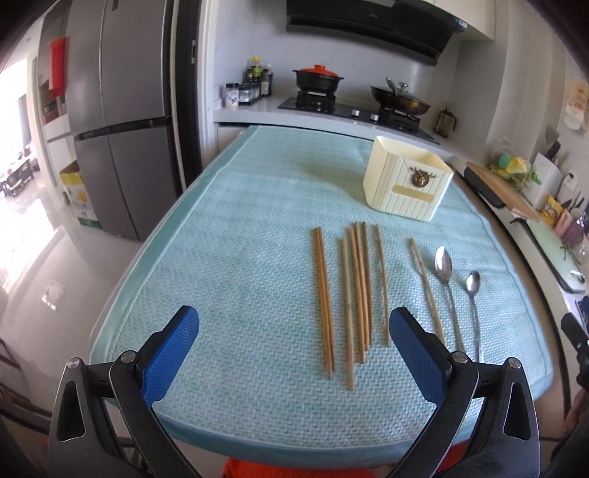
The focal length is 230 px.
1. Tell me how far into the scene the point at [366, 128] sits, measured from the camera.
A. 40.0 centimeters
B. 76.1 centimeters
B.
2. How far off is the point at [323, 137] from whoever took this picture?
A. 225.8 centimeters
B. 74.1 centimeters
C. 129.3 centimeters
B.
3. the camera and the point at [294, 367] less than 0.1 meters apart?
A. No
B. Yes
A.
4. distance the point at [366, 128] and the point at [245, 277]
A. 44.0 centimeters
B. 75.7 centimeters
B.
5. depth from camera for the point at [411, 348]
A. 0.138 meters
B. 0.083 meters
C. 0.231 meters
B.
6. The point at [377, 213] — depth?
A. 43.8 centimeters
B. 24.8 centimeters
A.
